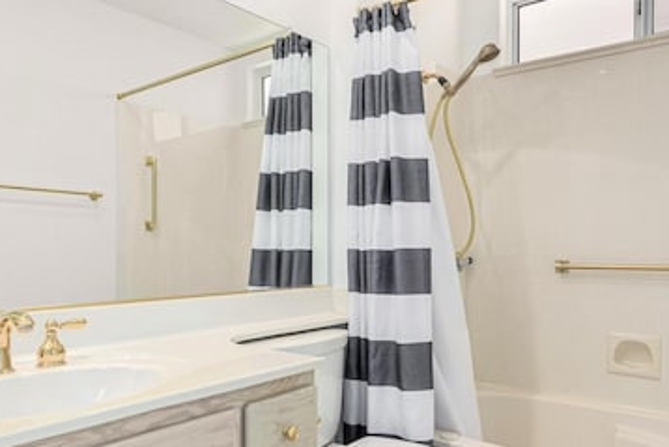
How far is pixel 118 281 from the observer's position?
1420mm

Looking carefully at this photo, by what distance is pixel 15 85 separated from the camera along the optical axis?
1.27 metres

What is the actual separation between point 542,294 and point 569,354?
0.91 feet

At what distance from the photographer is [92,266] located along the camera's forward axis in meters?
1.37

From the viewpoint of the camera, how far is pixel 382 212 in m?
1.81

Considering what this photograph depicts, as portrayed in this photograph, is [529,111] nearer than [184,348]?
No

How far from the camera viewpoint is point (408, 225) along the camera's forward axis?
1777 millimetres

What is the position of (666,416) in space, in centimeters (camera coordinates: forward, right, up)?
(207, 129, -75)

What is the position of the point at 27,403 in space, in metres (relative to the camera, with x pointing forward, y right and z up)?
(1.02, -0.57, -0.34)

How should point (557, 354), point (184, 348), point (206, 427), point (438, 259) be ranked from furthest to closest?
point (557, 354)
point (438, 259)
point (184, 348)
point (206, 427)

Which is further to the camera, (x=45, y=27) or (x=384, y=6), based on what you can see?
(x=384, y=6)

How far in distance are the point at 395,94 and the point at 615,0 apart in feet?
4.63

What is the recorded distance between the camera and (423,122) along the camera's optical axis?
1831mm

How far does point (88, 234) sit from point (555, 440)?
1999 mm

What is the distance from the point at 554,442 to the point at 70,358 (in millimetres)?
1962

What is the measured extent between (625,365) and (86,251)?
80.9 inches

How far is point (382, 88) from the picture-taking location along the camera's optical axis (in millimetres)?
1861

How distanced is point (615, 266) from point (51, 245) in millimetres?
2029

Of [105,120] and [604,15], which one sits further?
[604,15]

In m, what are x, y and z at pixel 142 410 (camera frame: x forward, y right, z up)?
(0.82, -0.29, -0.28)

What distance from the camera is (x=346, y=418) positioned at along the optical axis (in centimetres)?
180

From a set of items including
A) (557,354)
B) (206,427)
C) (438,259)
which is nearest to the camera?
(206,427)

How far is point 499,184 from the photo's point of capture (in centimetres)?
257
